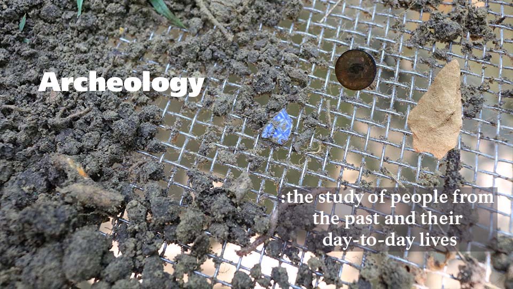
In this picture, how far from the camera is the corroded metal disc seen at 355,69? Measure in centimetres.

About 20.6 centimetres from the camera.

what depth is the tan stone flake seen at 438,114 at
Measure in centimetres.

19.8 centimetres, roughly.

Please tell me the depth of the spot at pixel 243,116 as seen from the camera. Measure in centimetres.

20.3 centimetres or so.

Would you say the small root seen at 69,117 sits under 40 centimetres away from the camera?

yes

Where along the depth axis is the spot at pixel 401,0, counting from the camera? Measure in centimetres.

It's about 21.6 centimetres away.

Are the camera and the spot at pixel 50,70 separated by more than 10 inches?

no

